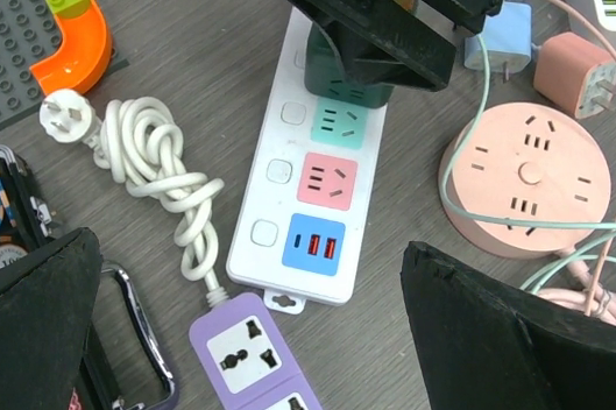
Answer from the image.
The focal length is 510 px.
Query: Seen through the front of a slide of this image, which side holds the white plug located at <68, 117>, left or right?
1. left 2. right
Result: 1
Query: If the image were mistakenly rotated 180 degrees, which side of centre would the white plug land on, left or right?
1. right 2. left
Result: 1
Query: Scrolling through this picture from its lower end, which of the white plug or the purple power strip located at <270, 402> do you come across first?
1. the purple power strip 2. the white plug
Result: 1
